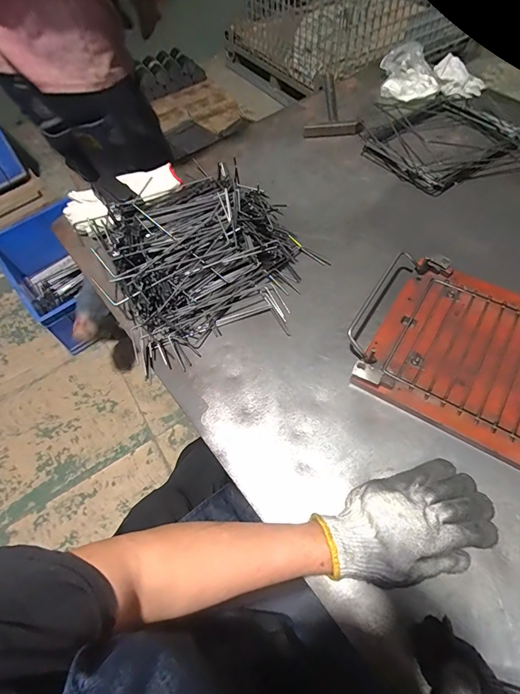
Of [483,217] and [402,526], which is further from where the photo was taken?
[483,217]

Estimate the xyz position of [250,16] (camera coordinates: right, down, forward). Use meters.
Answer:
(-0.054, -1.808, 2.061)

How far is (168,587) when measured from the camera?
0.972 ft

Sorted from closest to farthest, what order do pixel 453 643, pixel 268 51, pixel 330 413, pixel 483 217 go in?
pixel 453 643 < pixel 330 413 < pixel 483 217 < pixel 268 51

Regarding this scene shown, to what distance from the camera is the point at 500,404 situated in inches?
17.92

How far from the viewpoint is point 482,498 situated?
0.412 meters

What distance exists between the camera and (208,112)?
1.906m

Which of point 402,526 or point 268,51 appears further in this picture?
point 268,51

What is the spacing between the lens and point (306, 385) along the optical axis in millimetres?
502

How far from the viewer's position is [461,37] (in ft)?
6.619

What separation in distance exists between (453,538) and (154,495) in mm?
437

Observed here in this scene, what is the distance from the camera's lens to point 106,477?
117.4 cm

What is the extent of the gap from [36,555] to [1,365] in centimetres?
140.1

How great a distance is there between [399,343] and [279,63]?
2.217m

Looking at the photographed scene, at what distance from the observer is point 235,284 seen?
58.3 centimetres

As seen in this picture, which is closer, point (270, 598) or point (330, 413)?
point (330, 413)

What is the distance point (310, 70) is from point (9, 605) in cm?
233.9

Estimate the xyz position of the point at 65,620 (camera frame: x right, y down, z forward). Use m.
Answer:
(-0.117, 0.165, 0.227)

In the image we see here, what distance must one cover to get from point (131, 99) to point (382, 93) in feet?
1.784

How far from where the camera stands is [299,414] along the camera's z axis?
0.487m

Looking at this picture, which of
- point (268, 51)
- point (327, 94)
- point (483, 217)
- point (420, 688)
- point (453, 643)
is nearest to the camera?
point (453, 643)

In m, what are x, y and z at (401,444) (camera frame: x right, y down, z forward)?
(0.171, 0.118, 0.455)

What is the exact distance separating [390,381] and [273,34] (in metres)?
2.325
